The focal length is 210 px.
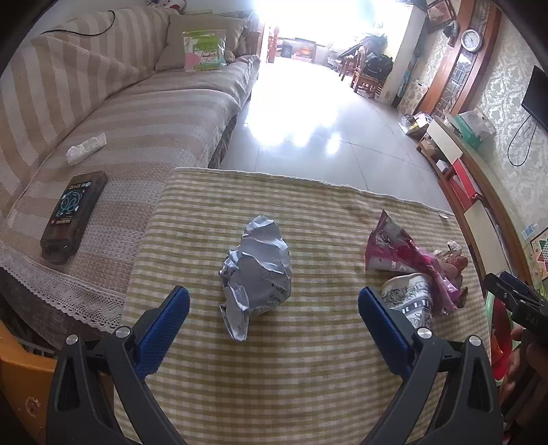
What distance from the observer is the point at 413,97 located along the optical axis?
181.0 cm

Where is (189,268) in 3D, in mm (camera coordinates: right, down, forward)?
(-85, 37, 198)

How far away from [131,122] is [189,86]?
12.88 inches

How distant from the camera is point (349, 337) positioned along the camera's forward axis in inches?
7.16

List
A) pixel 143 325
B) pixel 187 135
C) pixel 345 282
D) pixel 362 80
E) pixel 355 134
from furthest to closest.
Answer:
pixel 362 80
pixel 355 134
pixel 187 135
pixel 345 282
pixel 143 325

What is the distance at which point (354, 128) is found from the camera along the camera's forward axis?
57.41 inches

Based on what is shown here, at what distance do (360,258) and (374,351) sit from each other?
11.0 centimetres

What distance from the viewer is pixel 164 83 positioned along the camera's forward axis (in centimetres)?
65.7

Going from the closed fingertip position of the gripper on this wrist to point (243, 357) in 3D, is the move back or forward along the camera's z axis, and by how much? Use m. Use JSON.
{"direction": "forward", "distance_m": 0.028}

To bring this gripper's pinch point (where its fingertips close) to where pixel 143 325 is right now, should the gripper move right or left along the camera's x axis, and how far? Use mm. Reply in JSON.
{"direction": "left", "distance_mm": 55}

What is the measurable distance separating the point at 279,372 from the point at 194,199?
0.21 metres

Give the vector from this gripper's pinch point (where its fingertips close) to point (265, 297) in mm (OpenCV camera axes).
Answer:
(-6, 16, 26)

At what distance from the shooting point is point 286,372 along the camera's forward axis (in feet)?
0.51

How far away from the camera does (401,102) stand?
2.06 m

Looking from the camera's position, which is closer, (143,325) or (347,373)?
(143,325)

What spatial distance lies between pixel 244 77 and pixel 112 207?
0.93 metres

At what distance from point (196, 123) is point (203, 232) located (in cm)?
39.0

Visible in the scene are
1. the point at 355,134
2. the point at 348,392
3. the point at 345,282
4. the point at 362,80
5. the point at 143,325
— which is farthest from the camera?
the point at 362,80

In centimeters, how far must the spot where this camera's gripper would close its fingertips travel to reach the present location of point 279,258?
3.8

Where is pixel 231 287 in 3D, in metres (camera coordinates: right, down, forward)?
(-0.032, 0.042, 0.150)

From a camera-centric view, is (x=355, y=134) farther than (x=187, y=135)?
Yes

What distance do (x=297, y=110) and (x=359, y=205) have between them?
148.0 centimetres

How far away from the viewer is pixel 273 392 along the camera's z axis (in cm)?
14.4

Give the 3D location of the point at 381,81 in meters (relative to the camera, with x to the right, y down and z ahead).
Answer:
(1.404, -1.975, 1.990)

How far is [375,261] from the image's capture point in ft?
0.73

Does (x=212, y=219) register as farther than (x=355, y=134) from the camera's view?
No

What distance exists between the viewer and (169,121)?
0.45m
